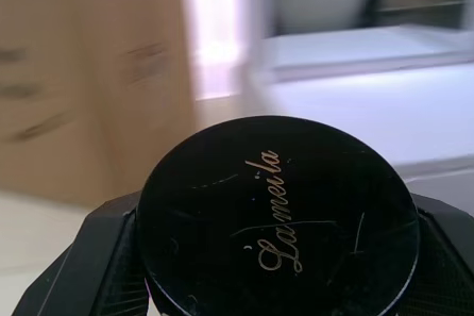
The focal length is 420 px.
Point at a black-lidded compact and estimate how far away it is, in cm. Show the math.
Location: (277, 227)
Endpoints: (139, 247), (418, 247)
Apparent size = 418 - 139 = 279 px
Physical size ≈ 4.7 cm
Depth = focal length * physical size / apparent size = 420 * 4.7 / 279 = 7.1 cm
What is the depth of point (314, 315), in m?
0.062
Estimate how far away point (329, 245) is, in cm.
6.9
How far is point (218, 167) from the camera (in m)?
0.081
